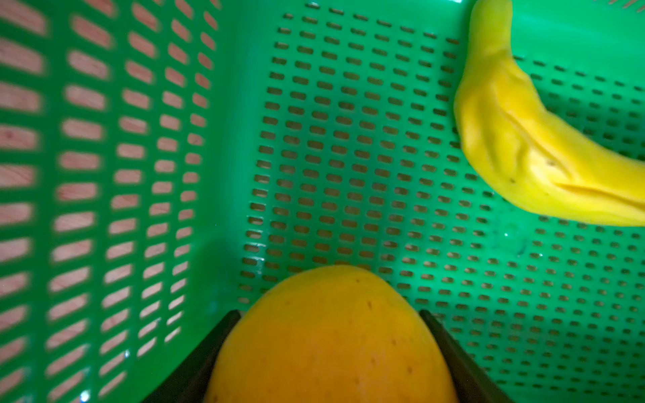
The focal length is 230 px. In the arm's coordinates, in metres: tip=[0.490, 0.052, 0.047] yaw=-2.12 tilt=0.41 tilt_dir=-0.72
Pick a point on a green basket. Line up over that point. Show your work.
Green basket: pixel (231, 171)
Going straight down, the gripper lands at: (320, 284)
Error right in the picture: about -0.048 m
Error up in the picture: about 0.061 m
Picture right, in the arm's axes = (cos(yaw), sin(yaw)) = (cos(-2.12), sin(-2.12)) = (-0.522, -0.853)
Picture up, in the arm's axes = (-sin(yaw), cos(yaw)) = (0.853, -0.522)
Move = error right * picture right + error up * picture up = -0.048 * (-0.522, -0.853) + 0.061 * (0.853, -0.522) = (0.077, 0.009) m
New position = tip + move = (0.490, 0.052) + (0.077, 0.009) = (0.567, 0.061) m
Distance to move = sqrt(0.077^2 + 0.009^2) = 0.078 m
Lined up already (within 0.02 m)? 0.078 >= 0.02, so no
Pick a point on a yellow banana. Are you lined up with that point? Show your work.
Yellow banana: pixel (563, 178)
Going straight down, the gripper lands at: (320, 284)
Error right in the picture: about 0.098 m
Error up in the picture: about 0.056 m
Picture right, in the arm's axes = (cos(yaw), sin(yaw)) = (cos(-2.12), sin(-2.12)) = (-0.522, -0.853)
Picture up, in the arm's axes = (-sin(yaw), cos(yaw)) = (0.853, -0.522)
Move = error right * picture right + error up * picture up = 0.098 * (-0.522, -0.853) + 0.056 * (0.853, -0.522) = (-0.003, -0.113) m
New position = tip + move = (0.490, 0.052) + (-0.003, -0.113) = (0.487, -0.061) m
Distance to move = sqrt((-0.003)^2 + (-0.113)^2) = 0.113 m
Lined up (within 0.02 m)? 0.113 >= 0.02, so no
